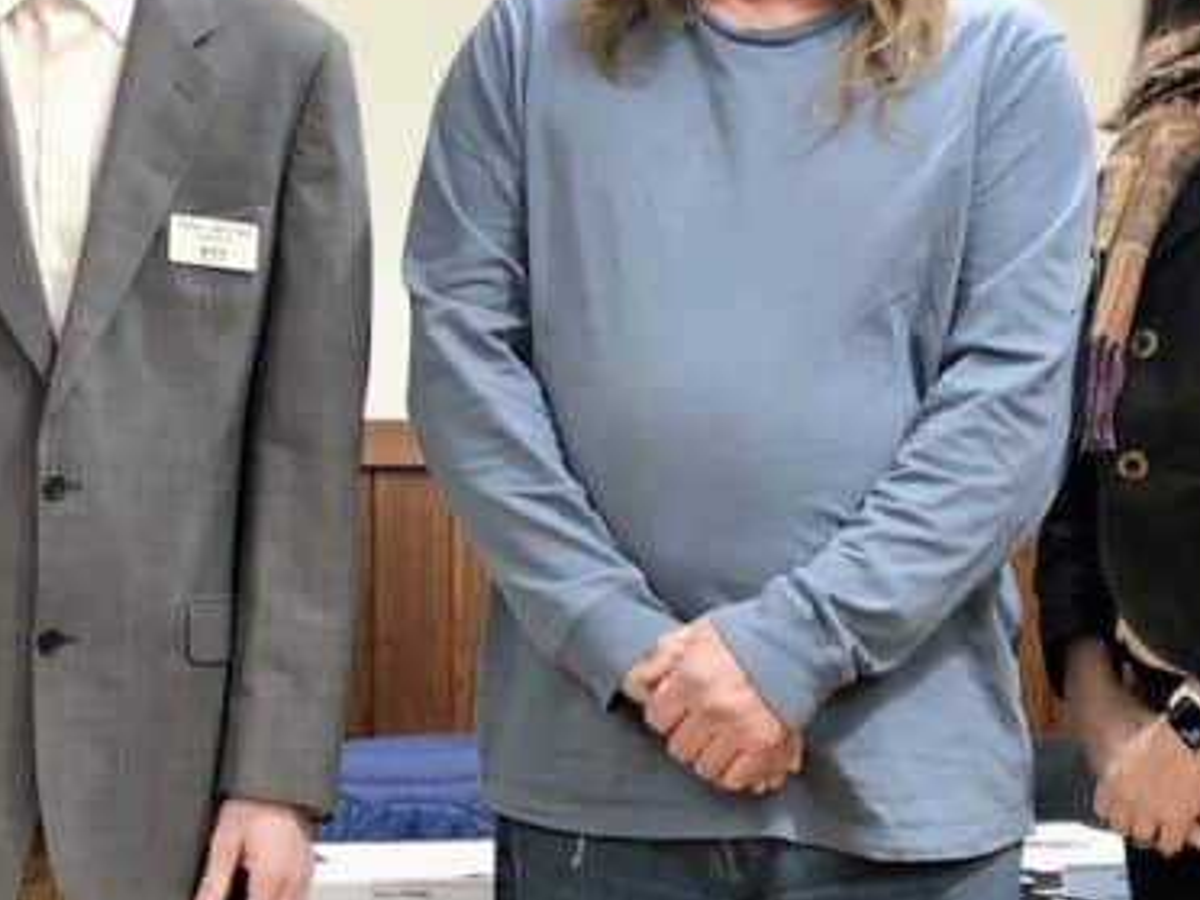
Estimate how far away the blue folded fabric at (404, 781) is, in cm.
344.1
